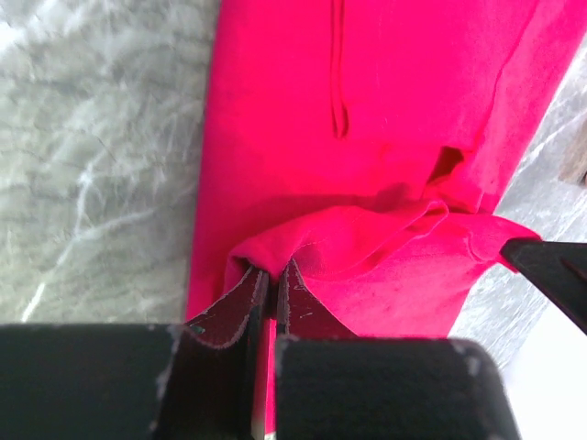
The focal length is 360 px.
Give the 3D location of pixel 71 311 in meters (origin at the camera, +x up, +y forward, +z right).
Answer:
(-0.036, 0.143, -0.088)

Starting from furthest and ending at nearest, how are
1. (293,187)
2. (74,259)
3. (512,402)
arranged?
(512,402) → (293,187) → (74,259)

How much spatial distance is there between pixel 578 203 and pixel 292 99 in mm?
466

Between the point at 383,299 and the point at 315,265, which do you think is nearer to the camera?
the point at 315,265

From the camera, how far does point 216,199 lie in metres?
0.151

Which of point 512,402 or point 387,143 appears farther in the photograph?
point 512,402

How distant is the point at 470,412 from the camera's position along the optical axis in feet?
0.096

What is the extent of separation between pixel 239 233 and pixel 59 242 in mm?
70

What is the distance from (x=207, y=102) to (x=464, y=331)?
0.413 meters

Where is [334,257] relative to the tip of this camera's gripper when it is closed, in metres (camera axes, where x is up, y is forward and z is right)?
(0.000, 0.029, 0.027)

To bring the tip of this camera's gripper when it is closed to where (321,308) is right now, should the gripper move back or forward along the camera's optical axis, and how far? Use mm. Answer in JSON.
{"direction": "back", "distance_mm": 58}

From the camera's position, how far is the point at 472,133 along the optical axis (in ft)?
0.662

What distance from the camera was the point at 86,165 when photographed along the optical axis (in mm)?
122

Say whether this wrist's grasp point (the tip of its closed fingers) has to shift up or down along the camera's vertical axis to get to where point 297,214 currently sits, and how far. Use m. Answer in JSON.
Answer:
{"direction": "up", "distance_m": 0.022}

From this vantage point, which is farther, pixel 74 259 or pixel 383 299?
pixel 383 299

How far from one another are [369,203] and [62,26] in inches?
5.99

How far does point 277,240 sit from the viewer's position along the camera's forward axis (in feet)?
0.492

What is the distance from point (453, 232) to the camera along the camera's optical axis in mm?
227

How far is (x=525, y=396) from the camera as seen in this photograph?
67.6 cm

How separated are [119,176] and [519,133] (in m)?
0.248

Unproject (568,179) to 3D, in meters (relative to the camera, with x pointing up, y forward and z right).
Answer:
(0.047, 0.383, 0.298)

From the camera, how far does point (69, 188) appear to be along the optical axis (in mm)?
122

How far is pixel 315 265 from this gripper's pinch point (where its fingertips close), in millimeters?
29

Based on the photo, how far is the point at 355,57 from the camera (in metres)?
0.151

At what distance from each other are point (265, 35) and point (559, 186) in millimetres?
388

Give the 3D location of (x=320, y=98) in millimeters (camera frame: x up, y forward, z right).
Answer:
(54, 155, 12)

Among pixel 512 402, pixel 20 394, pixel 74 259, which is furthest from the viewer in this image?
pixel 512 402
